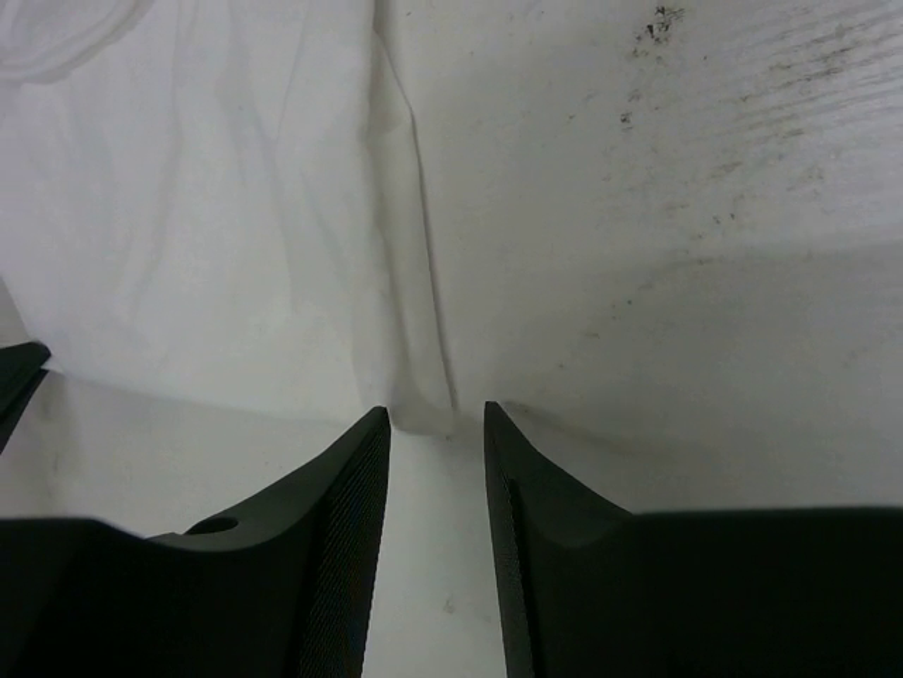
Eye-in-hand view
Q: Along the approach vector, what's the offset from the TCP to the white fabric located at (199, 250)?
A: ~9.7 cm
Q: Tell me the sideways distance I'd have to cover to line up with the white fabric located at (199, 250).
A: left: 10.0 cm
